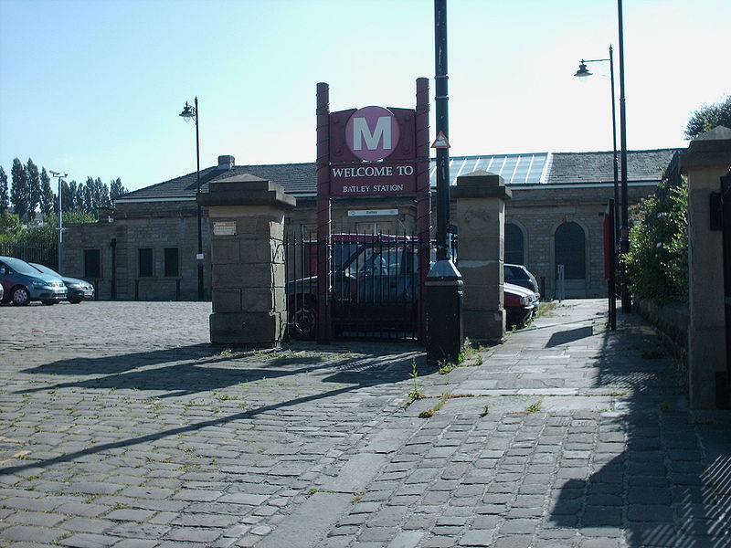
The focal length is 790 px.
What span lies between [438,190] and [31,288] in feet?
66.2

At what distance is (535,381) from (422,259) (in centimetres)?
453

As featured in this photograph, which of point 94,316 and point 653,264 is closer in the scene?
point 653,264

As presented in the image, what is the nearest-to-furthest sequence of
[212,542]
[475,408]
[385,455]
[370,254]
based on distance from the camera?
[212,542], [385,455], [475,408], [370,254]

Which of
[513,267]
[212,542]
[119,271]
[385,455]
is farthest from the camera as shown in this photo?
[119,271]

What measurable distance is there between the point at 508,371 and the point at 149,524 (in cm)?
531

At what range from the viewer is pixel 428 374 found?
920 cm

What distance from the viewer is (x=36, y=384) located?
28.6ft

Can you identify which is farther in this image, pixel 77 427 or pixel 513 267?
pixel 513 267

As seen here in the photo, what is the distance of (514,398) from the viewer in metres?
7.15

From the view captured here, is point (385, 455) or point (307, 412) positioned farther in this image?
point (307, 412)

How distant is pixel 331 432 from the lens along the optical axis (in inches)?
259

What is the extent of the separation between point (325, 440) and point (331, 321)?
21.2 feet

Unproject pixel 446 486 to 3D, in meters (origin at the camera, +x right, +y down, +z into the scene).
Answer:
(0.50, 1.32, 4.90)

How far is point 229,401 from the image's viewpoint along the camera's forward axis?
7832 millimetres

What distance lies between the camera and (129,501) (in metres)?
4.83

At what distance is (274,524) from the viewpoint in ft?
14.7

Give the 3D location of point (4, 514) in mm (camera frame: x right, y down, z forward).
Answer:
(-2106, 1403, 4586)

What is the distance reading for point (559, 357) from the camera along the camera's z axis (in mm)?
9969

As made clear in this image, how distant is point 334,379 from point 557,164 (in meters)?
36.5

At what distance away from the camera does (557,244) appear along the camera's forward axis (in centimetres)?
3959

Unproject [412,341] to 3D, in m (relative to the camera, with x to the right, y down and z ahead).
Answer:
(0.74, 1.06, 12.41)

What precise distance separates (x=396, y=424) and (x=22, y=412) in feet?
11.5
